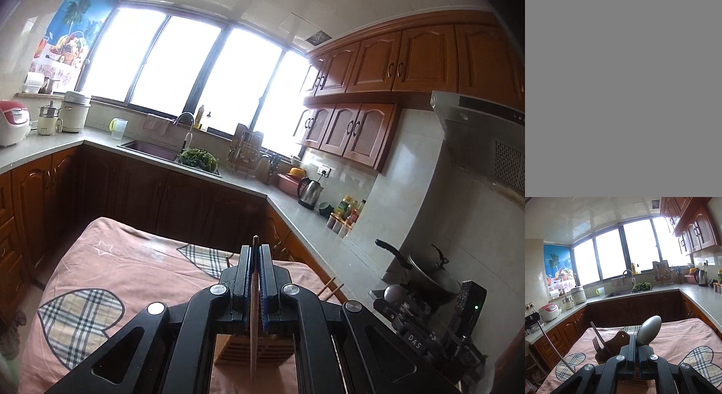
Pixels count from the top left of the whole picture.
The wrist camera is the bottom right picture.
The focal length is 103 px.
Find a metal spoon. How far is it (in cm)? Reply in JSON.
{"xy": [649, 330], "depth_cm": 9.6}
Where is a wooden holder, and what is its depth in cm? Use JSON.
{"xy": [616, 343], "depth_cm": 29.5}
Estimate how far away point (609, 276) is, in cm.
212.3
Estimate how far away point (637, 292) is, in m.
1.542
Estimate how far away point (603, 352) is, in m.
0.287
